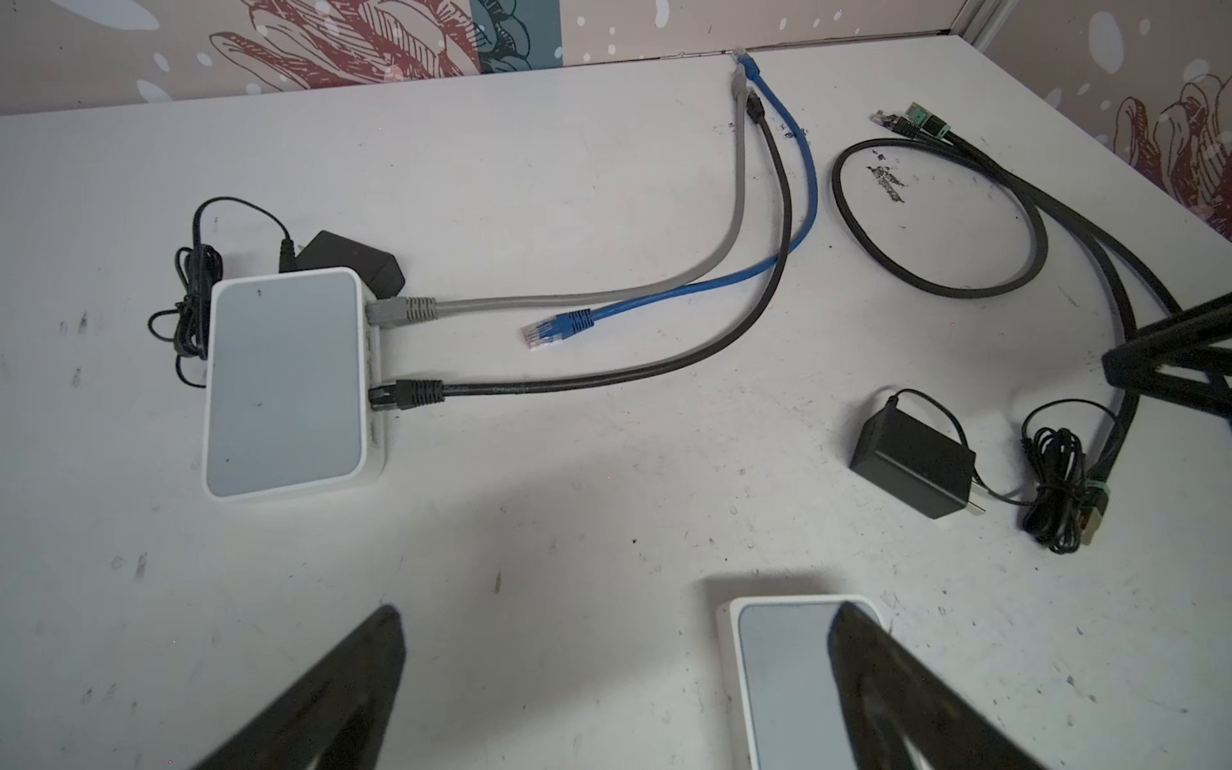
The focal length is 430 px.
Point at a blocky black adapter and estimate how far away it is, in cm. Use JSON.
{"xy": [908, 458], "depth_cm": 22.6}
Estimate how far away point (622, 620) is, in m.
0.20
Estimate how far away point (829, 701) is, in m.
0.18
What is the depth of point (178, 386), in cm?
23.7
